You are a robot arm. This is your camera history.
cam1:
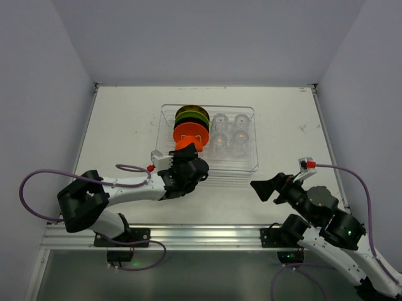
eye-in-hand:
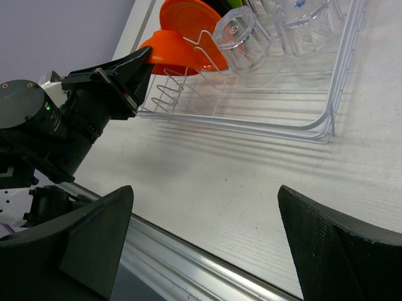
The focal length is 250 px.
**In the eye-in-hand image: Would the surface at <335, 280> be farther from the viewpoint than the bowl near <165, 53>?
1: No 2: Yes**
1

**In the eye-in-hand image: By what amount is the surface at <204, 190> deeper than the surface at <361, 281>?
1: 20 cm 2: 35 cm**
2

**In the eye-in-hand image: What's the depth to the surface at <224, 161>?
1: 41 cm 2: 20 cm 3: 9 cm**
1

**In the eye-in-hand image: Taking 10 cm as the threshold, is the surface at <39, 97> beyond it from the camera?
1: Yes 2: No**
1

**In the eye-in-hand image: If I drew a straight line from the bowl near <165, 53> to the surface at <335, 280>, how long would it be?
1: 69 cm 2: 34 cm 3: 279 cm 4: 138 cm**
2

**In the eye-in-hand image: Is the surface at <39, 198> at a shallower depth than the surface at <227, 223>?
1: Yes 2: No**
2

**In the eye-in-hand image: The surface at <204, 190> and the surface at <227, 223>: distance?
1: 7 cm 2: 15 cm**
1

